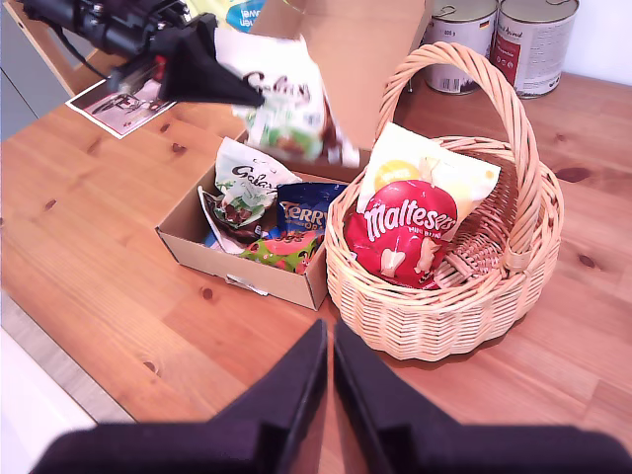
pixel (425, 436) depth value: 0.055 meters
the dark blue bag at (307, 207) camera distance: 0.555 meters
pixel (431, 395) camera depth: 0.415 meters
